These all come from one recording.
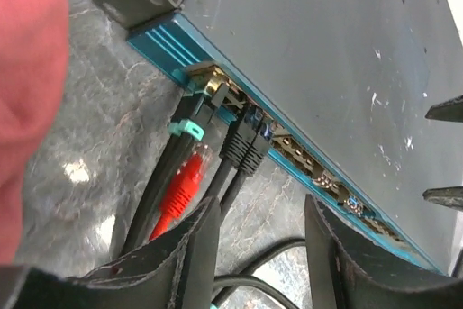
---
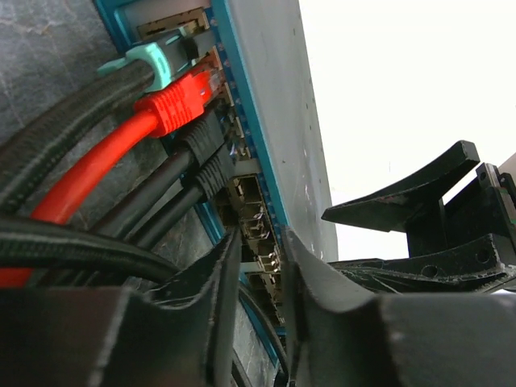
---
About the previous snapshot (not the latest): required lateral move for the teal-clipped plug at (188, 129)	Left
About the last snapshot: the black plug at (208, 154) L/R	Left
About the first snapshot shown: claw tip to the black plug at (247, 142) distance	5 centimetres
